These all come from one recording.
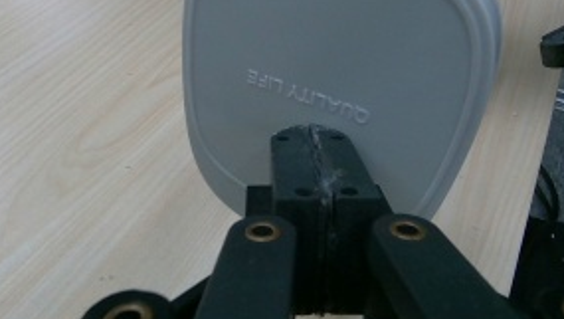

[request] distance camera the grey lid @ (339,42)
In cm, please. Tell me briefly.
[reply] Depth: 9.6 cm.
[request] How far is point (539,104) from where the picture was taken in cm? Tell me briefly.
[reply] Roughly 30.5 cm from the viewpoint.
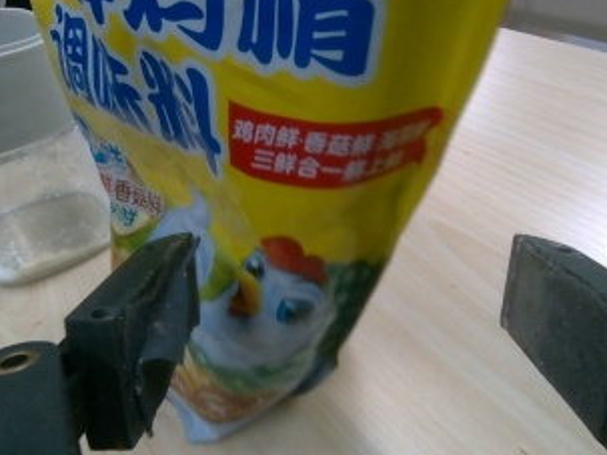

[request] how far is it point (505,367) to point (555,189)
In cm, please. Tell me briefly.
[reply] About 13.7 cm, straight-line.
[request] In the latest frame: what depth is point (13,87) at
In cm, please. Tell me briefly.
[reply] I'd estimate 16.4 cm.
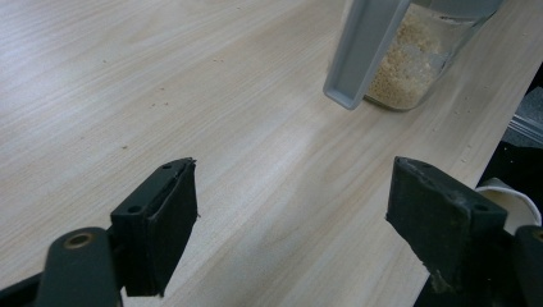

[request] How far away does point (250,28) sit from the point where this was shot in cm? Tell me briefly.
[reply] The depth is 22.5 cm.
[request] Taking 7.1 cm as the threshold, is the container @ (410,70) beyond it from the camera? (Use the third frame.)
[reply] Yes
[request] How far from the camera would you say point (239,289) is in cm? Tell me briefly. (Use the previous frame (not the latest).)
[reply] Looks like 9.8 cm.
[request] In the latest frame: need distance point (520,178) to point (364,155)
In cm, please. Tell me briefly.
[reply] About 22.0 cm apart.
